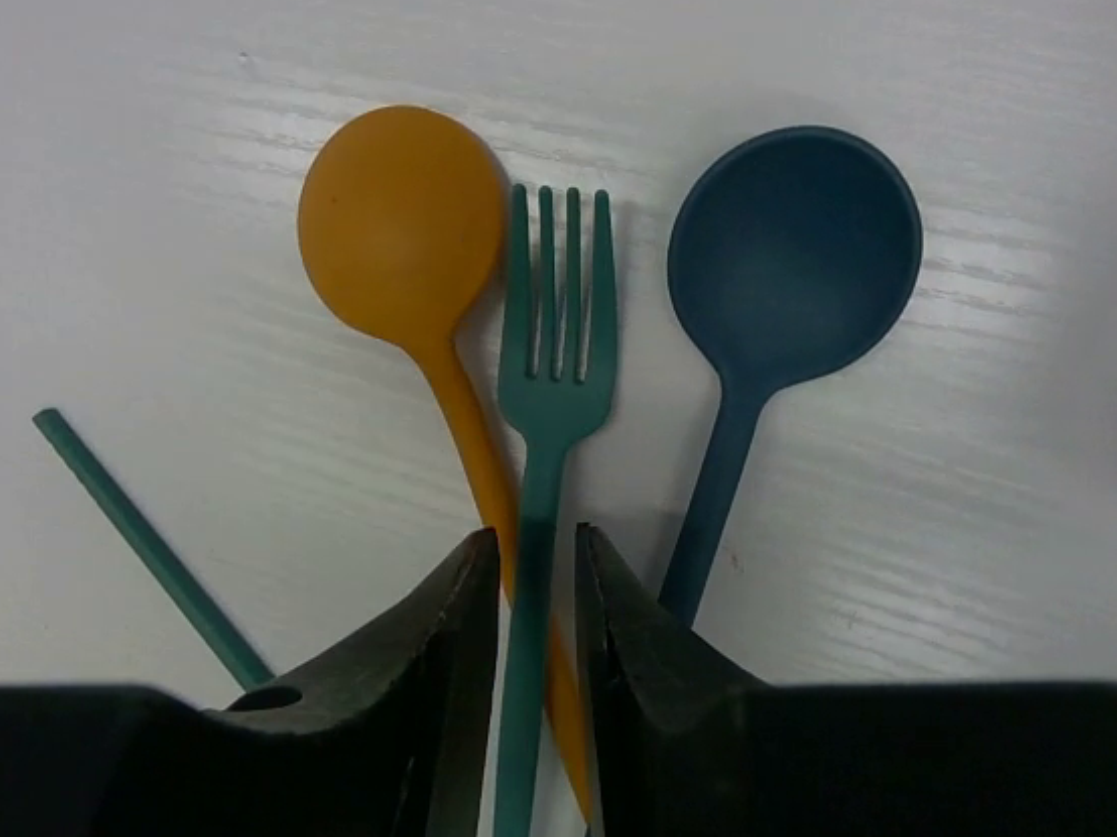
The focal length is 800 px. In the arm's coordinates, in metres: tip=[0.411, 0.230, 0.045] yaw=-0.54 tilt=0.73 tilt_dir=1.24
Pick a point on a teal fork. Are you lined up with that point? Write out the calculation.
Teal fork: at (557, 335)
Going straight down, the gripper lands at: (546, 532)
Offset right in the image ≈ 0.003 m
Offset up in the image ≈ 0.038 m
Image right, in the arm's axes = (cos(yaw), sin(yaw)) = (cos(-0.54), sin(-0.54)) = (0.858, -0.514)
Image up, in the arm's axes = (-sin(yaw), cos(yaw)) = (0.514, 0.858)
Move = offset right × image right + offset up × image up = 0.003 × (0.858, -0.514) + 0.038 × (0.514, 0.858) = (0.022, 0.031) m
Goal = tip + move = (0.411, 0.230) + (0.022, 0.031) = (0.433, 0.261) m
Length of the move = √(0.022² + 0.031²) = 0.038 m
Lined up (within 0.02 m)? 0.038 ≥ 0.02, so no
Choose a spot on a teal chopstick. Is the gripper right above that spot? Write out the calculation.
Teal chopstick: at (138, 527)
Going straight down, the gripper lands at: (546, 532)
Offset right in the image ≈ -0.096 m
Offset up in the image ≈ -0.004 m
Image right, in the arm's axes = (cos(yaw), sin(yaw)) = (cos(-0.54), sin(-0.54)) = (0.858, -0.514)
Image up, in the arm's axes = (-sin(yaw), cos(yaw)) = (0.514, 0.858)
Move = offset right × image right + offset up × image up = -0.096 × (0.858, -0.514) + (-0.004) × (0.514, 0.858) = (-0.084, 0.046) m
Goal = tip + move = (0.411, 0.230) + (-0.084, 0.046) = (0.327, 0.276) m
Length of the move = √((-0.084)² + 0.046²) = 0.096 m
Lined up (within 0.02 m)? 0.096 ≥ 0.02, so no
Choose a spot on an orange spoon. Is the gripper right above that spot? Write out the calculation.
Orange spoon: at (400, 206)
Going straight down, the gripper lands at: (546, 532)
Offset right in the image ≈ -0.026 m
Offset up in the image ≈ 0.063 m
Image right, in the arm's axes = (cos(yaw), sin(yaw)) = (cos(-0.54), sin(-0.54)) = (0.858, -0.514)
Image up, in the arm's axes = (-sin(yaw), cos(yaw)) = (0.514, 0.858)
Move = offset right × image right + offset up × image up = -0.026 × (0.858, -0.514) + 0.063 × (0.514, 0.858) = (0.010, 0.067) m
Goal = tip + move = (0.411, 0.230) + (0.010, 0.067) = (0.421, 0.297) m
Length of the move = √(0.010² + 0.067²) = 0.068 m
Lined up (within 0.02 m)? 0.068 ≥ 0.02, so no
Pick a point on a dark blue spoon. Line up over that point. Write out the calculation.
Dark blue spoon: at (795, 224)
Going straight down, the gripper lands at: (546, 532)
Offset right in the image ≈ 0.045 m
Offset up in the image ≈ 0.056 m
Image right, in the arm's axes = (cos(yaw), sin(yaw)) = (cos(-0.54), sin(-0.54)) = (0.858, -0.514)
Image up, in the arm's axes = (-sin(yaw), cos(yaw)) = (0.514, 0.858)
Move = offset right × image right + offset up × image up = 0.045 × (0.858, -0.514) + 0.056 × (0.514, 0.858) = (0.067, 0.025) m
Goal = tip + move = (0.411, 0.230) + (0.067, 0.025) = (0.478, 0.255) m
Length of the move = √(0.067² + 0.025²) = 0.072 m
Already lined up (within 0.02 m)? 0.072 ≥ 0.02, so no
